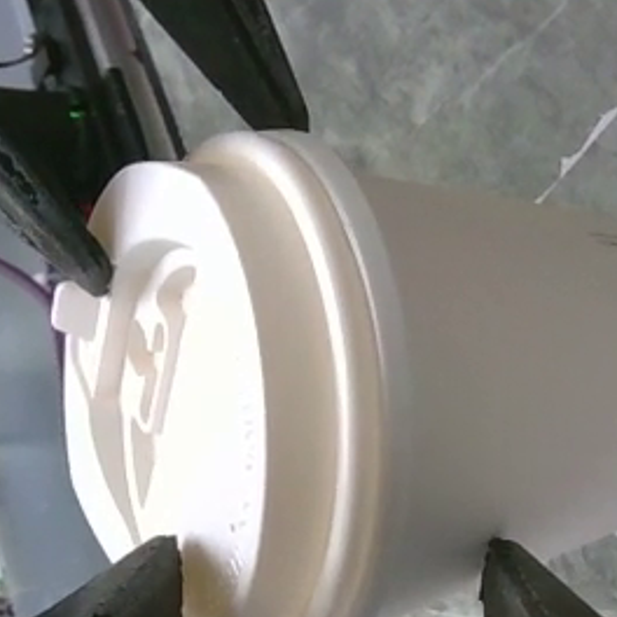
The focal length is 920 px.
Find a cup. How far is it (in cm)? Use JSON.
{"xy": [342, 379], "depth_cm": 12.0}
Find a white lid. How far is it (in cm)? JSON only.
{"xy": [223, 417], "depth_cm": 13.1}
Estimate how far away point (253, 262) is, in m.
0.12
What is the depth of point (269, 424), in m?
0.12
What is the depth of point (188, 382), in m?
0.14
